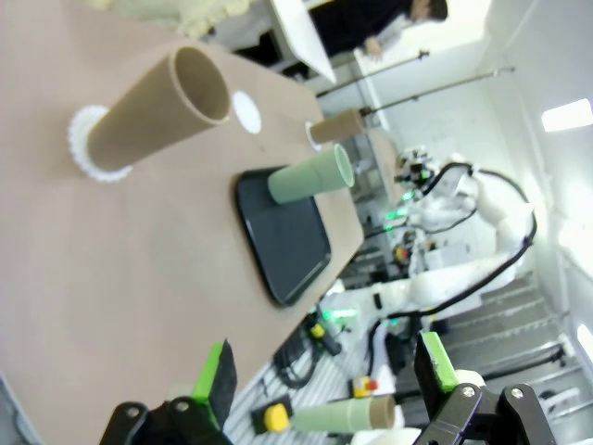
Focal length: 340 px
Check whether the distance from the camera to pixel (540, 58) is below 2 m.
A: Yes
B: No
B
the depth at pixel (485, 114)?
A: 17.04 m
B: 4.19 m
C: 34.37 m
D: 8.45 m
B
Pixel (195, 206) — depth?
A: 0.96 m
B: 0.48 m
B
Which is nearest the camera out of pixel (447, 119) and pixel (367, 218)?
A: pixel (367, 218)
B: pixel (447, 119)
A
